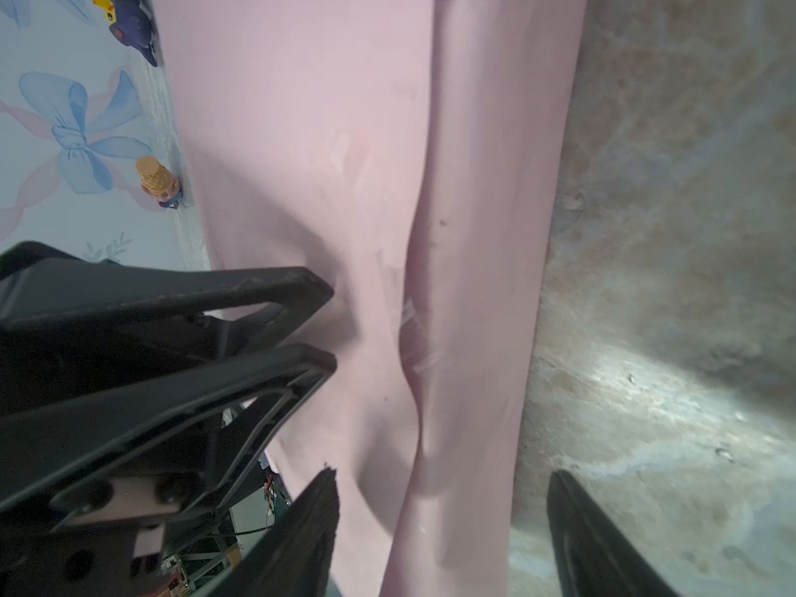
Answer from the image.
Horizontally, the wrapping paper at [370, 123] is offset from the gripper to the left.
The approach depth from the fingertips to the wrapping paper at [370, 123] is about 0.8 centimeters.
In the wrist camera image, the vertical offset of the wrapping paper at [370, 123] from the gripper's pointing line is 8.7 centimeters up.
